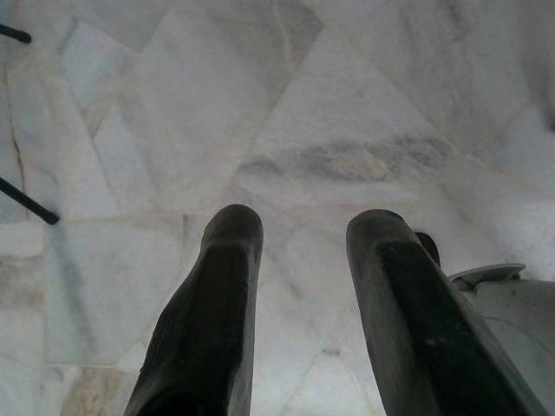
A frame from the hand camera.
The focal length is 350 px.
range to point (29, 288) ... 724 mm.
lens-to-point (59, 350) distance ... 702 mm.
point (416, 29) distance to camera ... 585 mm.
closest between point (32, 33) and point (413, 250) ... Point (413, 250).
